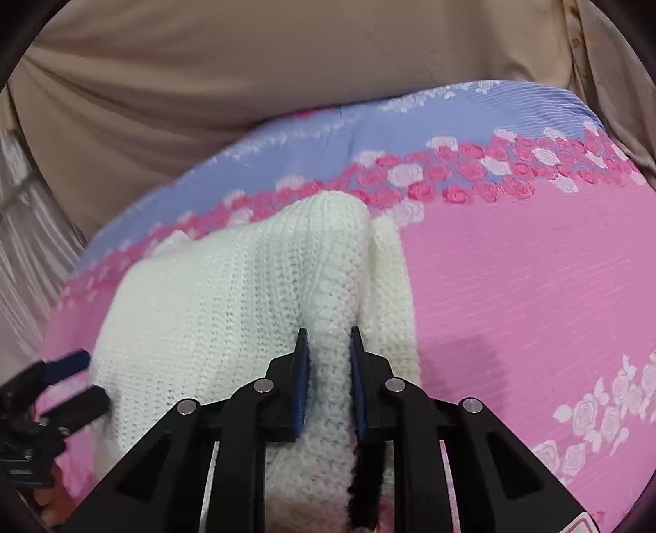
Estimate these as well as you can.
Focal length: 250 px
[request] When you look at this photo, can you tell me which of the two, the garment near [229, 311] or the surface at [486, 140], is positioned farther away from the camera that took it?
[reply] the surface at [486, 140]
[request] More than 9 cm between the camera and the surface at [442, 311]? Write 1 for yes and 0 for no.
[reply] 1
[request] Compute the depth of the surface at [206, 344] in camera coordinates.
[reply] 12.5 cm
